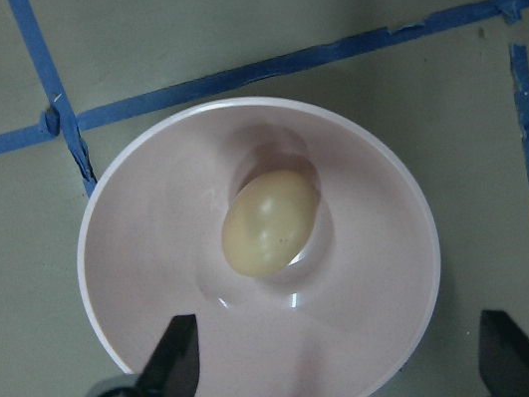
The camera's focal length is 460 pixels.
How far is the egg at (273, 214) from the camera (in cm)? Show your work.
True span: about 5.6 cm
Edges: (238, 272), (299, 174)
Span in pixels = sqrt((299 - 238)^2 + (272 - 174)^2) = 115 px
Depth = focal length * true span / span in pixels = 460 * 5.6 / 115 = 22.4 cm
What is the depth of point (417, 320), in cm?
19.3
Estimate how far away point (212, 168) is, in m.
0.239
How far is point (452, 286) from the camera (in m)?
0.270
